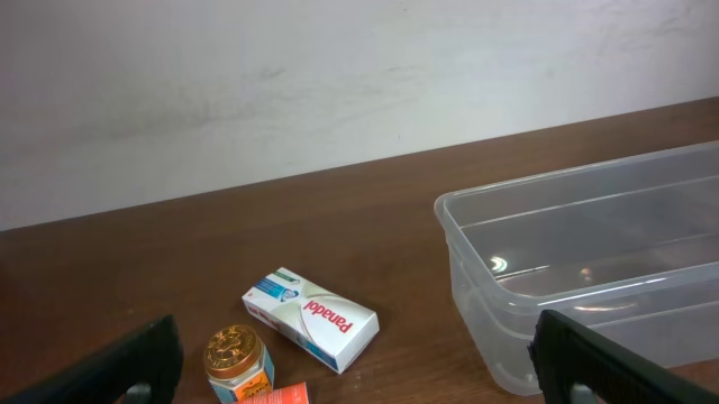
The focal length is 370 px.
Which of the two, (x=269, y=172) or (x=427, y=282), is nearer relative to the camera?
(x=427, y=282)

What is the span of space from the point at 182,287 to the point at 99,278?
0.127 m

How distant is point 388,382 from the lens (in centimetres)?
27.0

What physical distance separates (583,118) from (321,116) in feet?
1.532

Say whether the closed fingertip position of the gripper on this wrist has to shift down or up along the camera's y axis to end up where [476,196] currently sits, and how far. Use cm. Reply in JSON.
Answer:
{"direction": "up", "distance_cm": 3.9}

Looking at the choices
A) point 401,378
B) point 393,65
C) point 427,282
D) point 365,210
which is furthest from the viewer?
point 393,65

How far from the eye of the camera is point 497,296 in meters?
0.220

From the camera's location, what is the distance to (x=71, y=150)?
558 millimetres

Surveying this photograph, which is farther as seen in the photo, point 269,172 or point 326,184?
point 269,172

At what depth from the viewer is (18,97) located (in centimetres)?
51.6

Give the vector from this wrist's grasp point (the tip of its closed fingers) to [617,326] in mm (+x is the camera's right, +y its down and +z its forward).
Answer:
(159, 42, 127)

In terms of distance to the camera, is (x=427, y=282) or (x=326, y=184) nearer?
(x=427, y=282)

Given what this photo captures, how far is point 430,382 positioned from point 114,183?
0.579 m

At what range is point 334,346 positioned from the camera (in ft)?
0.894

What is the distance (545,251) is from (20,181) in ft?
2.457

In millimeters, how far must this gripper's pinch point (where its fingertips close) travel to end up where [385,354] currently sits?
216

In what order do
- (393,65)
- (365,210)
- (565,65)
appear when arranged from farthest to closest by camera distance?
(565,65)
(393,65)
(365,210)

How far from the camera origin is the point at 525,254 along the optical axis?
0.343 m

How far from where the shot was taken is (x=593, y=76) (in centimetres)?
61.7

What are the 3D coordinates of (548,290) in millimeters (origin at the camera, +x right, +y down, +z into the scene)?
(168, 78, 325)

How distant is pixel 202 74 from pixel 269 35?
0.114 m

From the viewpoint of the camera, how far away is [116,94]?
53.1 centimetres

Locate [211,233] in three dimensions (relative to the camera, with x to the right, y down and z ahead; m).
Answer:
(-0.202, 0.042, 0.495)

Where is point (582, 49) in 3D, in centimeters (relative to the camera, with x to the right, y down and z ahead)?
(36.5, -25.3, 59.4)

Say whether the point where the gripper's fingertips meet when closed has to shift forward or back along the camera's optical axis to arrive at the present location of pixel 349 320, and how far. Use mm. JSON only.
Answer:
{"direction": "forward", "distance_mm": 195}

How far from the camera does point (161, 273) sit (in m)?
0.431

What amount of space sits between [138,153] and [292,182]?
245mm
